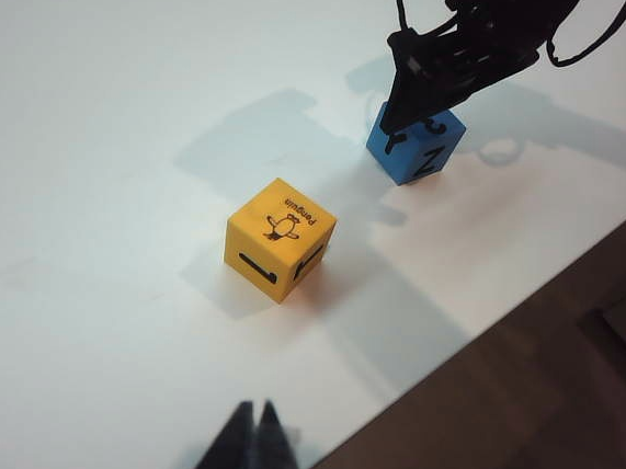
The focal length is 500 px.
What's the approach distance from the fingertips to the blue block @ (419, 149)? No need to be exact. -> approx. 30 cm
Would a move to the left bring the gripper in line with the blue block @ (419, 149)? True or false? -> false
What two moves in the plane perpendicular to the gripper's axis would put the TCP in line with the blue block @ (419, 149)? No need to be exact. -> 9 cm right, 6 cm down
